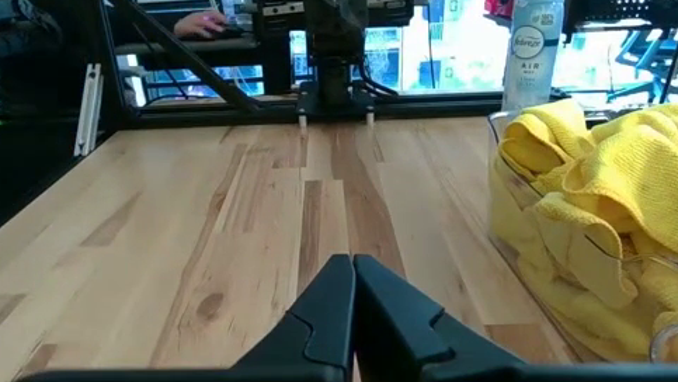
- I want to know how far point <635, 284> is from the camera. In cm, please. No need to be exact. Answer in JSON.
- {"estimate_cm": 25}
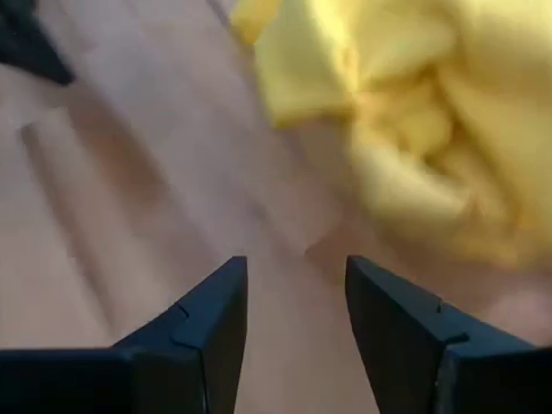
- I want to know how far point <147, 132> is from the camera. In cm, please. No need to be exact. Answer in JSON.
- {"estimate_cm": 31}
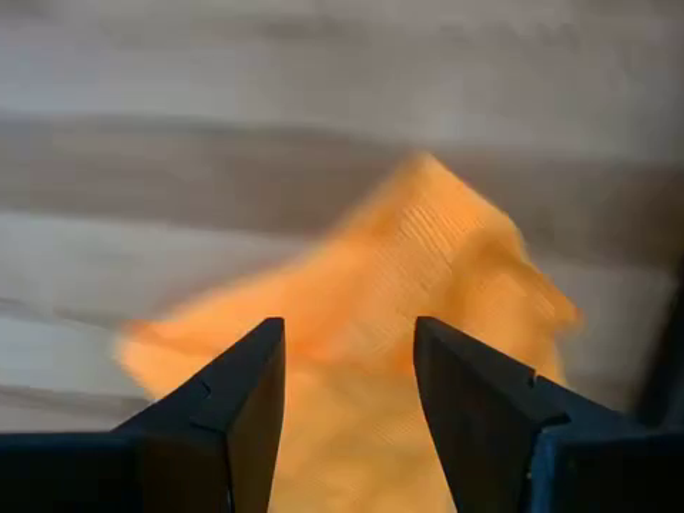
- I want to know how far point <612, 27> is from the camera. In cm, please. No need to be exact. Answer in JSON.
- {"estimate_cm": 17}
